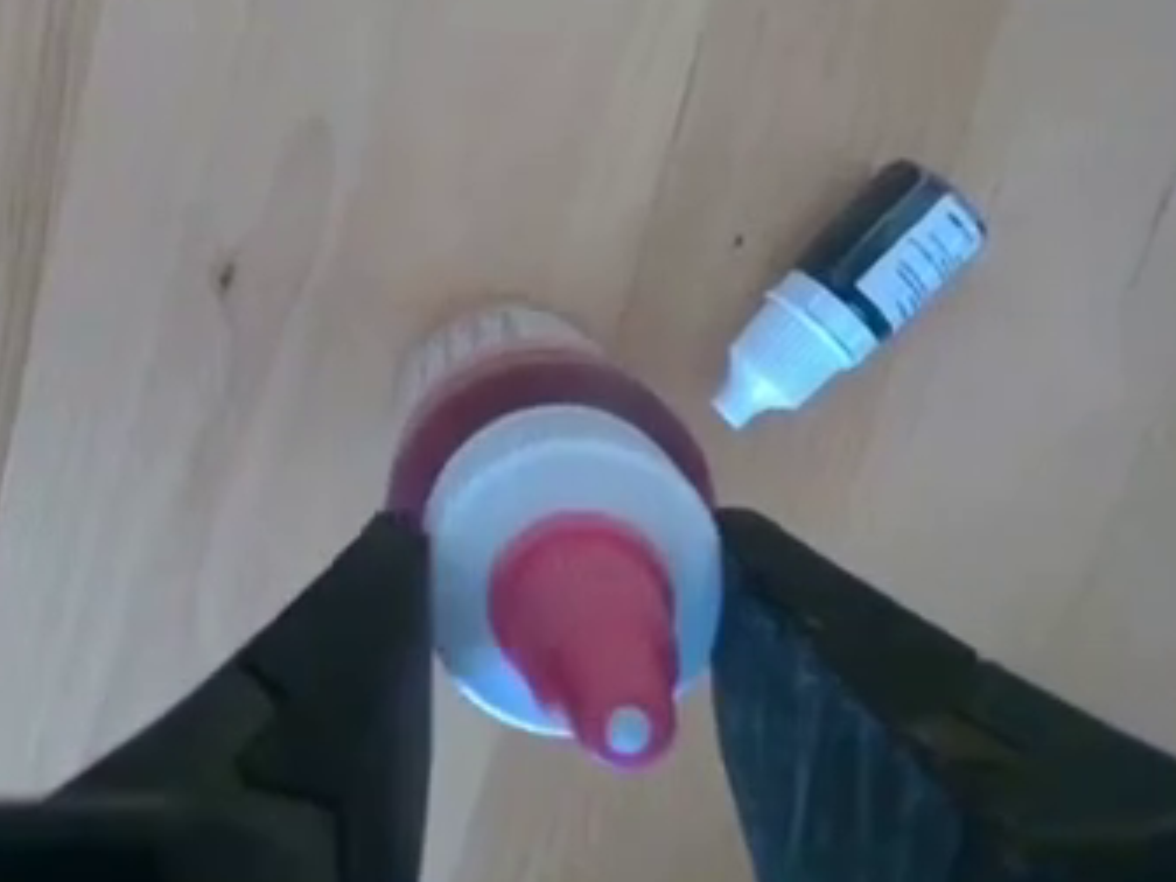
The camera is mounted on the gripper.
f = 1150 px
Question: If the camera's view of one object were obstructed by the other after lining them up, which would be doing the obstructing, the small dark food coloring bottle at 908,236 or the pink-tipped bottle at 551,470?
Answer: the pink-tipped bottle

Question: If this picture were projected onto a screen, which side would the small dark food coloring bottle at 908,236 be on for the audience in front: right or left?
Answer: right

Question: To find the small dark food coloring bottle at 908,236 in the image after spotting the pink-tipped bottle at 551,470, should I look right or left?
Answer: right

